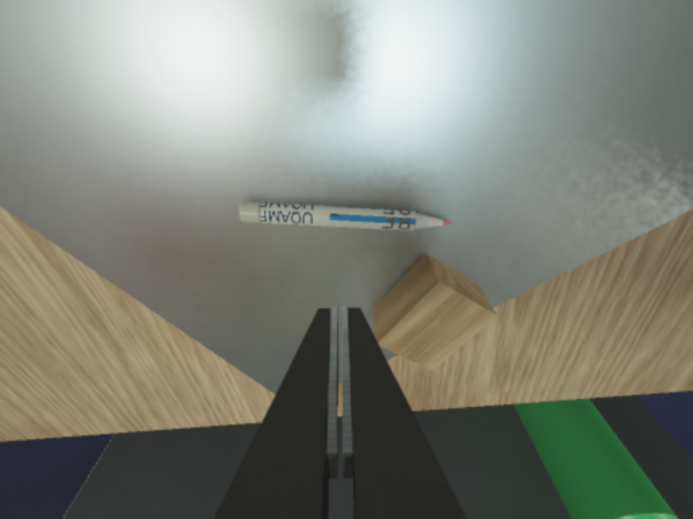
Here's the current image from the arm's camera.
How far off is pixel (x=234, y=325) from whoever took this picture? Roughly 18 centimeters from the viewpoint.
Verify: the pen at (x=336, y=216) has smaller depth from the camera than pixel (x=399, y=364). Yes.
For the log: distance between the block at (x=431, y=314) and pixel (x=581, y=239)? It's about 8 centimeters.
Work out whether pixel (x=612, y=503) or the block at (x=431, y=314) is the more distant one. Pixel (x=612, y=503) is further.
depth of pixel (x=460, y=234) 15 centimeters.
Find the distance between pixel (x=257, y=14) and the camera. Looks like 10 centimeters.
